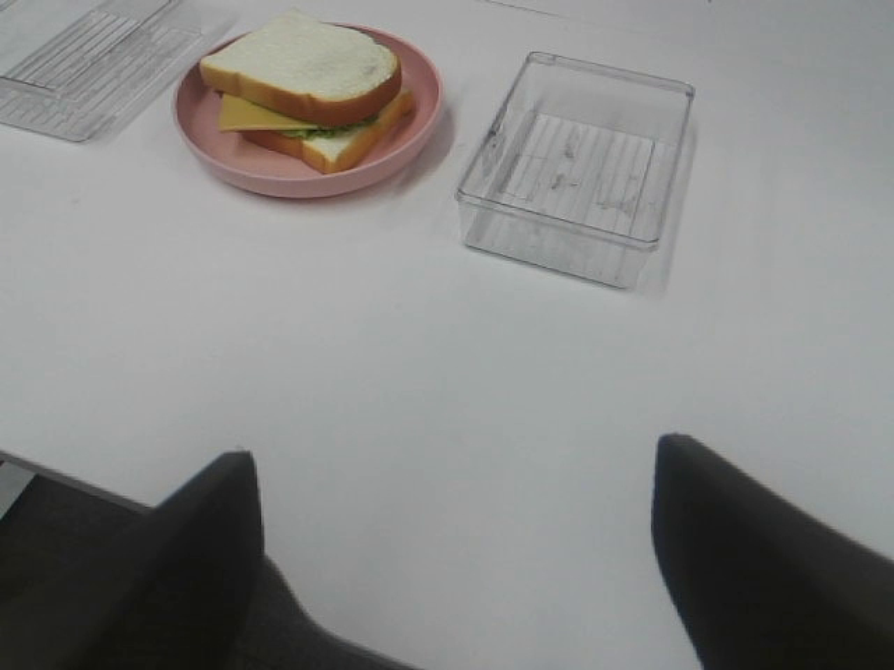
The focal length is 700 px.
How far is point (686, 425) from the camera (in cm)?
40.4
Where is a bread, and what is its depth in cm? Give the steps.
Position in the image: (305, 69)
Endpoints: (232, 42), (393, 97)
Apparent size = sqrt((393 - 232)^2 + (97 - 42)^2) = 170 px
True size: about 13.2 cm
Distance from the camera = focal length * true size / apparent size = 700 * 13.2 / 170 = 54.4 cm
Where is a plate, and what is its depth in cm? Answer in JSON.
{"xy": [238, 161], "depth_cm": 52.5}
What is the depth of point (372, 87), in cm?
50.7
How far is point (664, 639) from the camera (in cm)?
32.9
